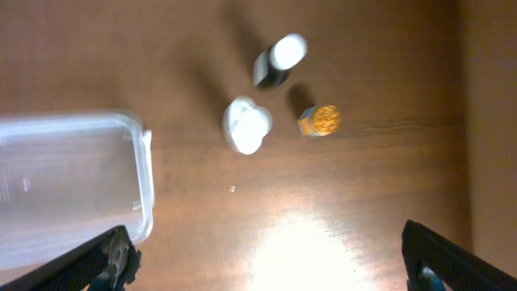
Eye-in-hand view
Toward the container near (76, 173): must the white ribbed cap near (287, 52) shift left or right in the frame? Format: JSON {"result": "left"}
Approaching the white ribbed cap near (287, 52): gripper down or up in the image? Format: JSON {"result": "up"}
